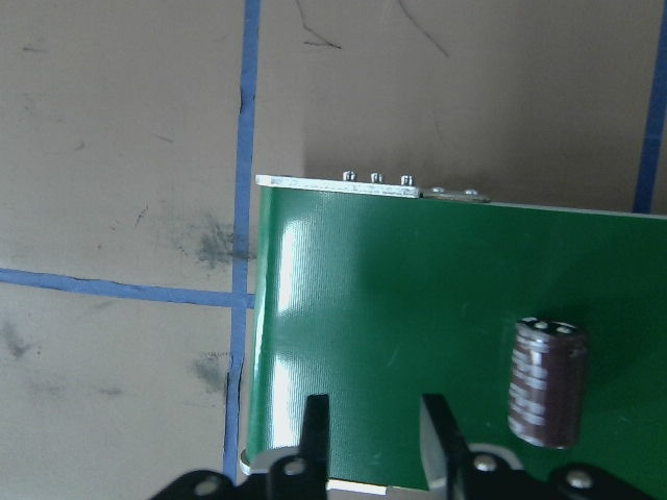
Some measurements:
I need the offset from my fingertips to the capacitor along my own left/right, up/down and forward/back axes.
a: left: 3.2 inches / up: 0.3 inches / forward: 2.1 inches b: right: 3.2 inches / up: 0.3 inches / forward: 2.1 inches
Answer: b
